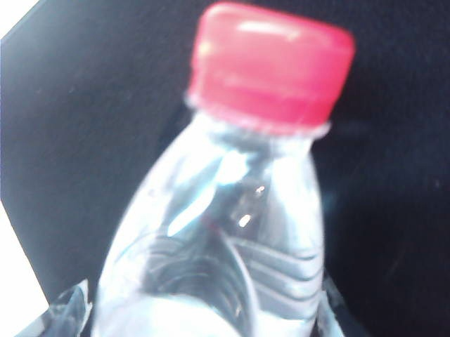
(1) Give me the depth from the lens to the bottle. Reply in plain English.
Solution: Close to 4 in.
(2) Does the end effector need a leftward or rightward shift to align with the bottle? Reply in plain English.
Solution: I'm going with right.
